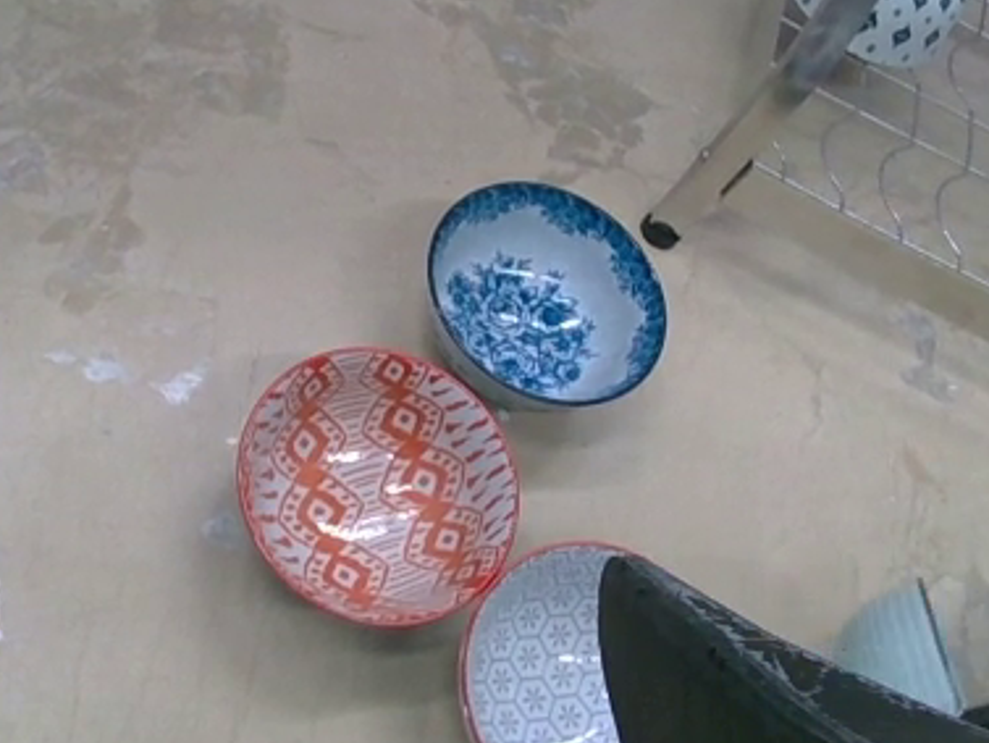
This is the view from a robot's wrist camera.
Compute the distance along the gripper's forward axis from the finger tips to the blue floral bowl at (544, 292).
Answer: 31.3cm
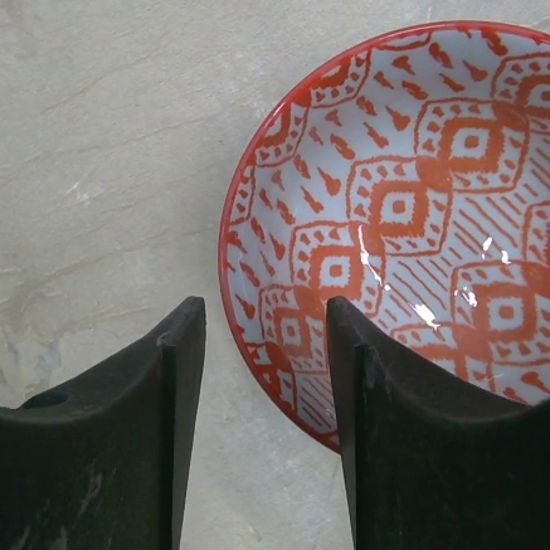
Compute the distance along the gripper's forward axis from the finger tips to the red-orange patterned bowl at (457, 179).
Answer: 3.8cm
